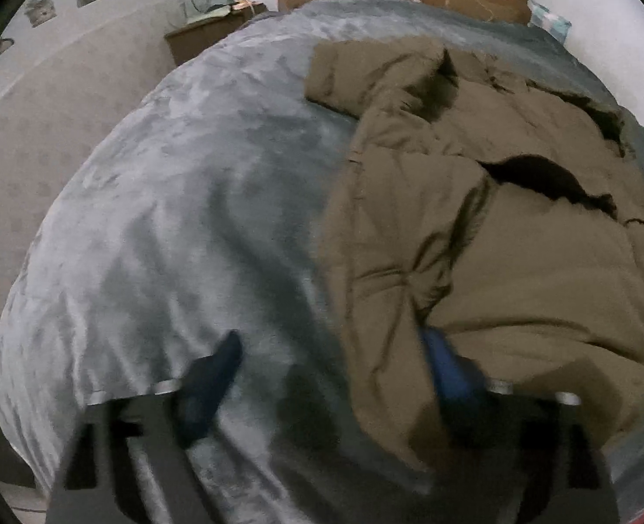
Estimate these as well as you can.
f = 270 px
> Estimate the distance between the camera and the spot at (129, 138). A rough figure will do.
301 mm
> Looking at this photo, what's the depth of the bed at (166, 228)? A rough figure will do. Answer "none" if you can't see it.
189 mm
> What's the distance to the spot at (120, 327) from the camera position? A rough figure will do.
145 mm
